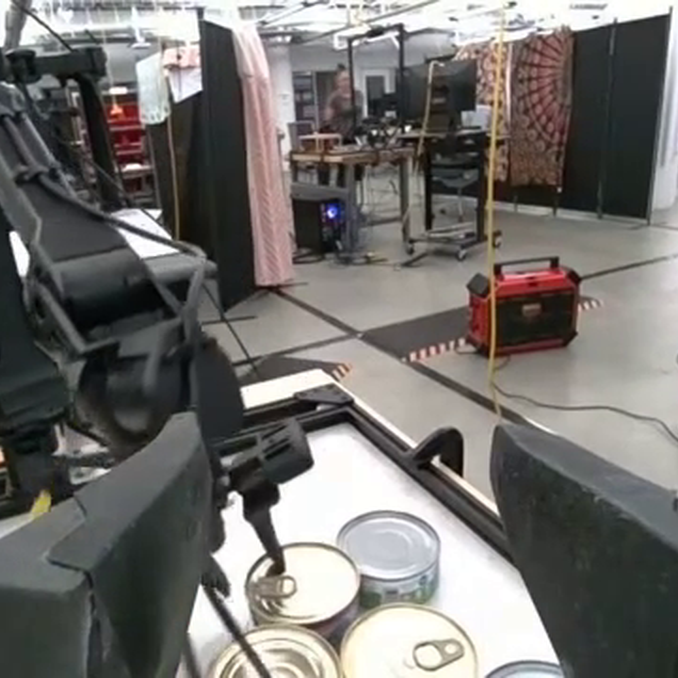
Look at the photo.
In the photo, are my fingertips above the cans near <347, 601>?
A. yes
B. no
A.
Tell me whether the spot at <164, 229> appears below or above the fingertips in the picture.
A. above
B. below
A.
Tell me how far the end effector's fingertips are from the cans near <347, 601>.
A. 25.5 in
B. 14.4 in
B.
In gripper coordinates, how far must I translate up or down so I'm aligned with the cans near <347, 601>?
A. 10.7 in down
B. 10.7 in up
A.
